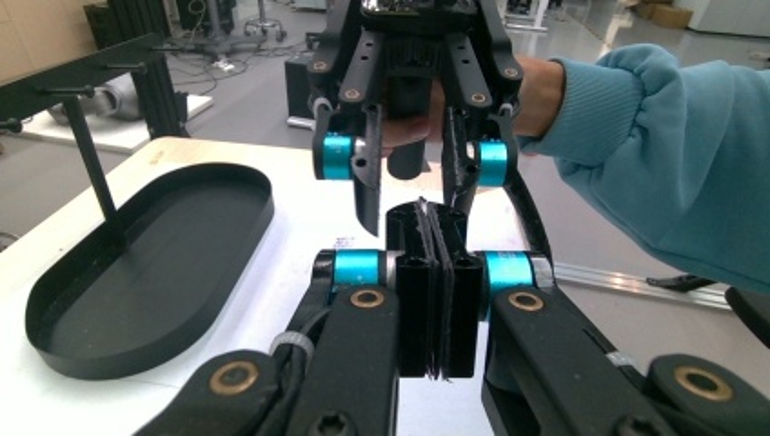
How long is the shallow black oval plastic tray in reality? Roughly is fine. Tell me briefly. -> around 0.28 m
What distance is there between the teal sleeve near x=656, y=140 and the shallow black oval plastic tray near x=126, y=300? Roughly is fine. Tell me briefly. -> Around 0.45 m, point to point.
